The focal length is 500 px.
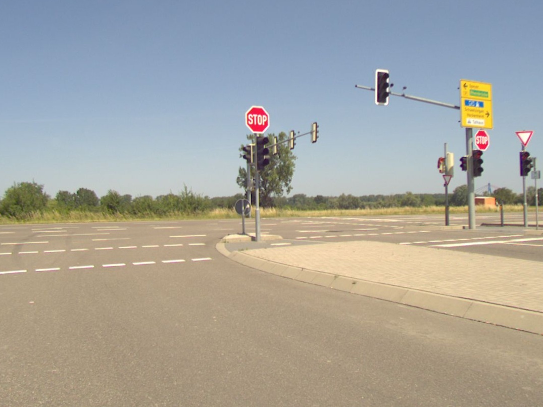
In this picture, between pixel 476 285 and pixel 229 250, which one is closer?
pixel 476 285

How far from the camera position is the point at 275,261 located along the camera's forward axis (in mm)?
10185

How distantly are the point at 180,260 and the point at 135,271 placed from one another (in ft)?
6.75

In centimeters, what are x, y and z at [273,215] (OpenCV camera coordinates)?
(16, 99, 4393)

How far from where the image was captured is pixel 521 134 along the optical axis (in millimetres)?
24281

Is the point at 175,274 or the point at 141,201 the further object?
the point at 141,201

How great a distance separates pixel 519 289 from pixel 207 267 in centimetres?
608

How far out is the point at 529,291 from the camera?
6357 millimetres

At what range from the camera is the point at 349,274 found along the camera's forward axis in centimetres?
812

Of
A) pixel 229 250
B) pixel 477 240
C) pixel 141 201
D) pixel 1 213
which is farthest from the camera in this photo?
pixel 141 201

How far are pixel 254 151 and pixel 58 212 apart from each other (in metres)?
16.1

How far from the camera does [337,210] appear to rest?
156ft

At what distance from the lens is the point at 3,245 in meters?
16.8

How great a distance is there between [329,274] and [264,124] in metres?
9.72

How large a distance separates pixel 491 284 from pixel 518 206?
59932 mm

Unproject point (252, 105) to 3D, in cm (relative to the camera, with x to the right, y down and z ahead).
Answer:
(-66, -322, 1707)

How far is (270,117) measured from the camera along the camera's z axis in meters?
17.4

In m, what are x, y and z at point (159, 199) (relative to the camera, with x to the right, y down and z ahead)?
(-9.28, -0.31, 41.35)

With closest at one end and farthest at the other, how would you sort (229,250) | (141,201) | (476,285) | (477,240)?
1. (476,285)
2. (229,250)
3. (477,240)
4. (141,201)

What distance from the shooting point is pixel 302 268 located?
9079 mm

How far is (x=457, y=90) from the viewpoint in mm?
21686

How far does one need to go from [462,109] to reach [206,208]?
83.6 ft

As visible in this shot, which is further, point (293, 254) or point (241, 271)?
point (293, 254)
